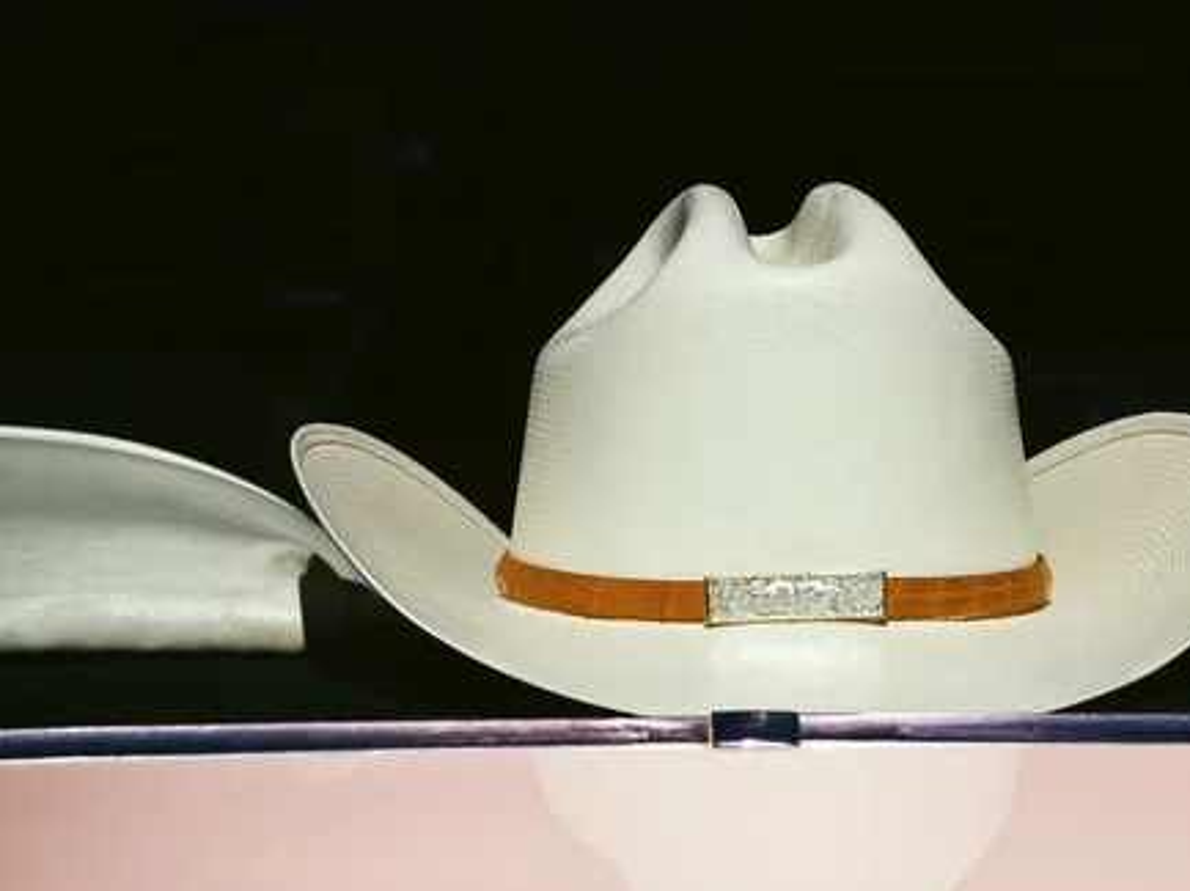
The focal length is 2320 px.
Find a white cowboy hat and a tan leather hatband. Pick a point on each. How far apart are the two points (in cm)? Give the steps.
White cowboy hat: pixel (803, 499), depth ~ 69.9 cm
Tan leather hatband: pixel (781, 598), depth ~ 68.9 cm
Offset in the image plane ~ 3.0 cm
Depth offset = 69.9 - 68.9 = 1.0 cm
Straight-line distance = sqrt(offset in the image plane**2 + depth offset**2) = sqrt(3.0**2 + 1.0**2) = 3.2 cm
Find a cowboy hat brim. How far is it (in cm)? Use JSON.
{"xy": [1092, 636], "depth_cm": 72.7}
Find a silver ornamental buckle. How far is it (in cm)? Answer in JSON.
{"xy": [795, 598], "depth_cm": 68.8}
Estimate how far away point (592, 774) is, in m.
0.61
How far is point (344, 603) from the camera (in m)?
0.78
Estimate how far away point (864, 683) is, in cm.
68.0
